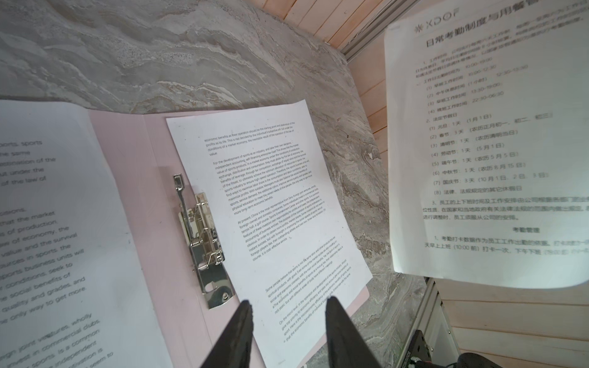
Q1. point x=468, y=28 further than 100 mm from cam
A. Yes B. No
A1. A.

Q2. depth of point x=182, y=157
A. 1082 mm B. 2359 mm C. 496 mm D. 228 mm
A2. D.

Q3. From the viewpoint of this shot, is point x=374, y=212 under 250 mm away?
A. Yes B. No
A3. B.

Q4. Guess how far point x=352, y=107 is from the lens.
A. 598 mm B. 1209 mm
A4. A.

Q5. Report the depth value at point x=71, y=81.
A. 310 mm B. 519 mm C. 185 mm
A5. C.

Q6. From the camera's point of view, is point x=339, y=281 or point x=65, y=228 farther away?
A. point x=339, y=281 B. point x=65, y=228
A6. A.

